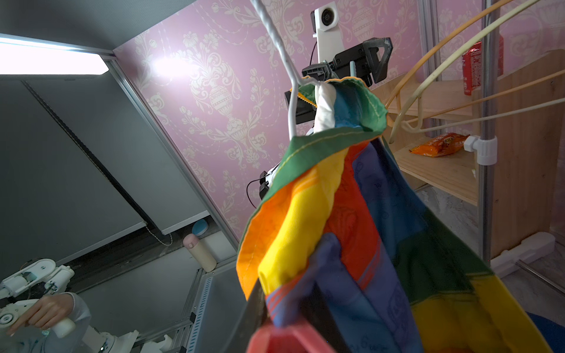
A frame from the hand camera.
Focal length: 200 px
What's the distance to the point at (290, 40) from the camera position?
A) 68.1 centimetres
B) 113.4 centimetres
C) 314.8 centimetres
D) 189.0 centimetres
A)
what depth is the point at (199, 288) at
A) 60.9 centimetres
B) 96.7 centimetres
B)
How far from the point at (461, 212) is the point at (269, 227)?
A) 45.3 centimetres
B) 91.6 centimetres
B)
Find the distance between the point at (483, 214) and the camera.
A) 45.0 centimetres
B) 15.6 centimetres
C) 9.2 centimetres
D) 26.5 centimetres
A)
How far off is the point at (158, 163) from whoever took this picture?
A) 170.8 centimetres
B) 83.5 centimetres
B)
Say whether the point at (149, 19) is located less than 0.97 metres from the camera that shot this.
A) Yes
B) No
A)
